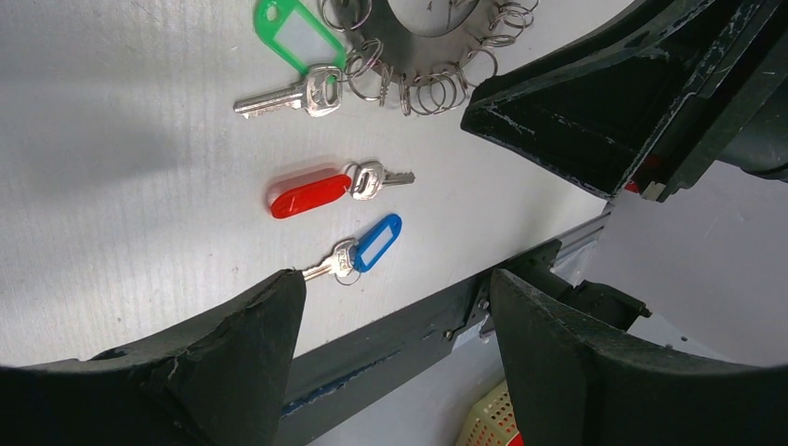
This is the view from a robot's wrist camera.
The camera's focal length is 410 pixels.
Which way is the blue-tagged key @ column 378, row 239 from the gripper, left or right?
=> Left
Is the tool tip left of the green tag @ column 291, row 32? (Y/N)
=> N
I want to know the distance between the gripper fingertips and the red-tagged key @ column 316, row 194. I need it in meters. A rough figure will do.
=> Roughly 0.08 metres
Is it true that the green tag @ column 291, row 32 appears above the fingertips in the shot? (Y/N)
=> Y
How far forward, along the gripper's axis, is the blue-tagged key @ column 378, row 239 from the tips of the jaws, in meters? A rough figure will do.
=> Roughly 0.08 metres
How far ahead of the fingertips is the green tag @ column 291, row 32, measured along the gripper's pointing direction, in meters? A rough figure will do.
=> Roughly 0.08 metres
